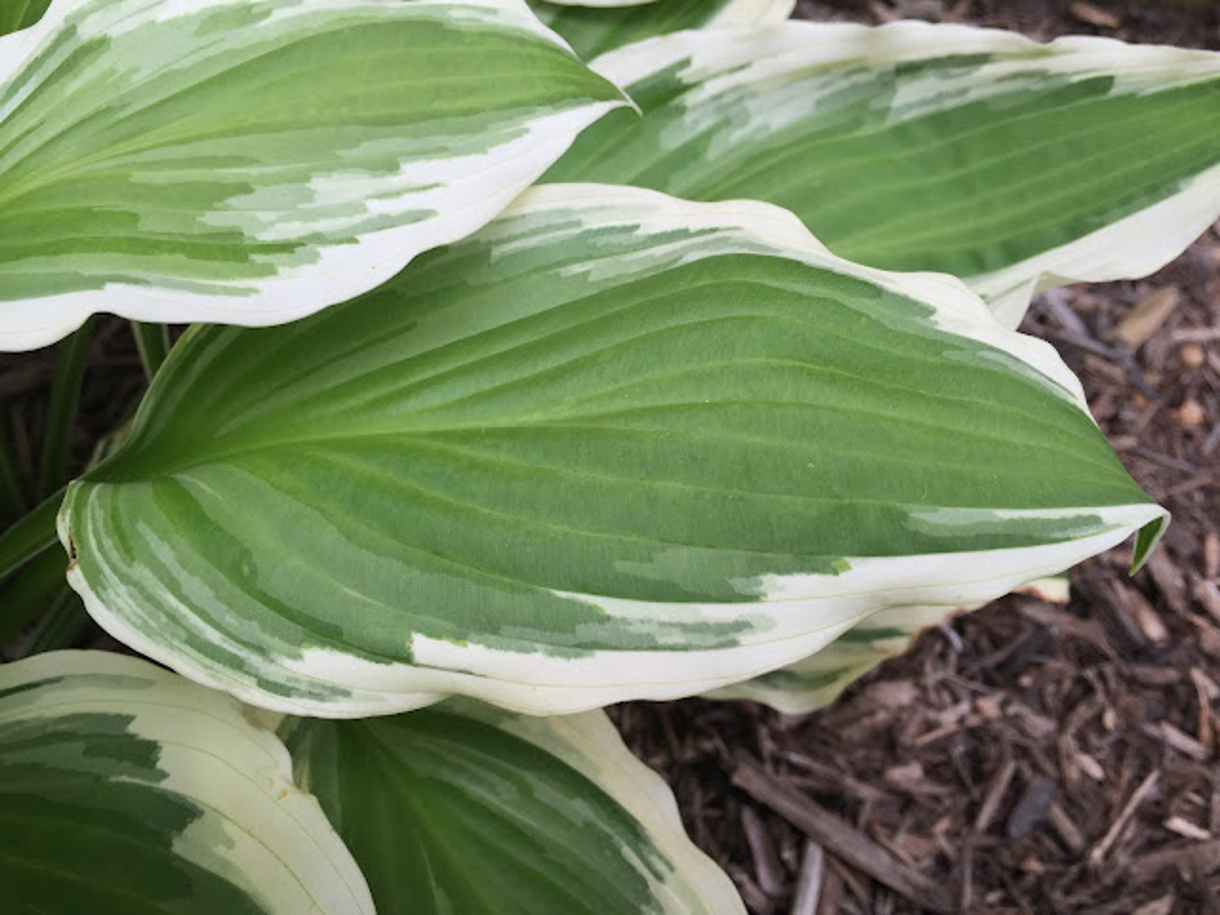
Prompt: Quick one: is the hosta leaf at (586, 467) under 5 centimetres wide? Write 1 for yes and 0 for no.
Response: 0

